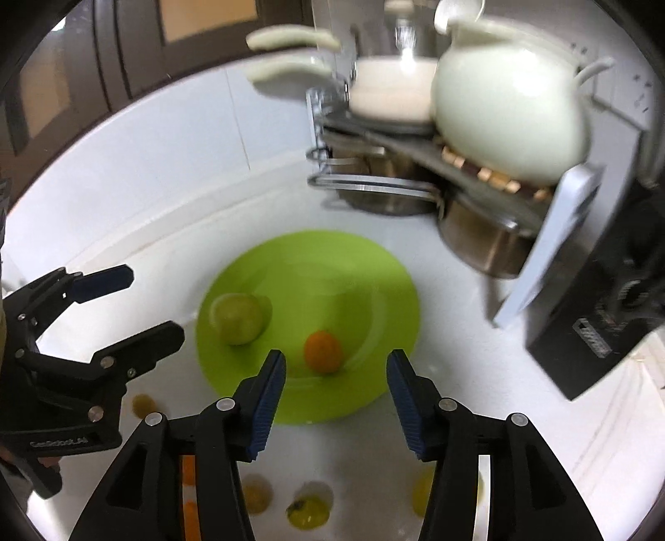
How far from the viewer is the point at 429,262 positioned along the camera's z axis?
0.949 ft

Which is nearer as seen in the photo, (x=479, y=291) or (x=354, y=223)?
(x=479, y=291)

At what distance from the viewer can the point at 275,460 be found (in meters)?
0.164

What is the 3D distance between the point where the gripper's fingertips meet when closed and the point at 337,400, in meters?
0.072

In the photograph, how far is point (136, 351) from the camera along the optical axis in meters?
0.089

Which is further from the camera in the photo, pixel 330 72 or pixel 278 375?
pixel 330 72

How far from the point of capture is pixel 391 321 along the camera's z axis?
0.741ft

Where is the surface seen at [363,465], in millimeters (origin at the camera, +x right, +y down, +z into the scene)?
(21, 136, 158)

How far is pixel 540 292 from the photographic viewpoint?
0.240 metres

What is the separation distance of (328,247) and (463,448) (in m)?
0.265

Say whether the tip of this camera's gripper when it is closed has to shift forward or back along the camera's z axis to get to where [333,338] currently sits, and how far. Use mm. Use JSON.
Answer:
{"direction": "forward", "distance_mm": 70}

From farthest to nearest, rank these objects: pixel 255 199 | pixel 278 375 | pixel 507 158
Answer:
pixel 255 199, pixel 507 158, pixel 278 375

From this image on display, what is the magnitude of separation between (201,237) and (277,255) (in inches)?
6.60

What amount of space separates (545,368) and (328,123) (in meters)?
0.401

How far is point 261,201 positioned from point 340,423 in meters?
0.374

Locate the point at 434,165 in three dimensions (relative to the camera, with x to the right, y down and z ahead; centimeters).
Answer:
(8.7, -10.6, 19.9)

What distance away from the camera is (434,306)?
24.8 cm

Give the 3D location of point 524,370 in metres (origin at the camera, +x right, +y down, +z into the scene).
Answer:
(0.180, 0.082, 0.187)

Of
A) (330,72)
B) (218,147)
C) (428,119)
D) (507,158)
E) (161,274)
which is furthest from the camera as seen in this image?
(218,147)

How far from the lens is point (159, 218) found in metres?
0.361

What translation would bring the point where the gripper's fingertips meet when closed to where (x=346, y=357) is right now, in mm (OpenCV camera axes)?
(8, 26, 85)

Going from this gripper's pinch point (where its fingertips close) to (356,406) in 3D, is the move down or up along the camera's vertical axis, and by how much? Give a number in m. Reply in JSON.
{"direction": "down", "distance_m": 0.053}

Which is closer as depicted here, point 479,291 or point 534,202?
point 534,202

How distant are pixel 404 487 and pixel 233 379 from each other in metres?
0.165

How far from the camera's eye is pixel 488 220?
0.216 m

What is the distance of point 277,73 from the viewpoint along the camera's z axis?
27.0 cm

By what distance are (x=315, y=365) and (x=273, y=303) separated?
3.78 inches
